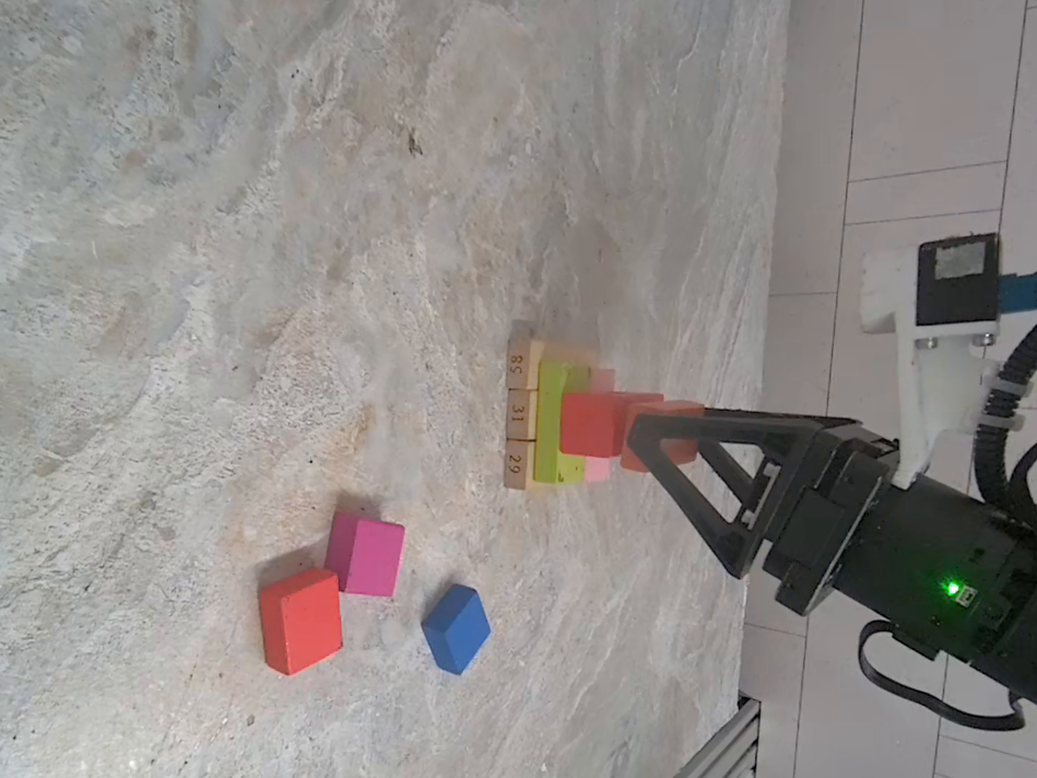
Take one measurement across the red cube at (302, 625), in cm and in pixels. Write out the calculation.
True span: about 3.5 cm
Opposite edges: (296, 575), (307, 667)
Span in pixels = sqrt((307 - 296)^2 + (667 - 575)^2) = 93 px
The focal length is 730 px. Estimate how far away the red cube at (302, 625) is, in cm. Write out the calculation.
Distance = focal length * true span / span in pixels = 730 * 3.5 / 93 = 27.5 cm
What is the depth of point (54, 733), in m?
0.231
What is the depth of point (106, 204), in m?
0.226
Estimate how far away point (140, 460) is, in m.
0.243
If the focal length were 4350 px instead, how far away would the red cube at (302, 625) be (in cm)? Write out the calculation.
Distance = focal length * true span / span in pixels = 4350 * 3.5 / 93 = 163.7 cm
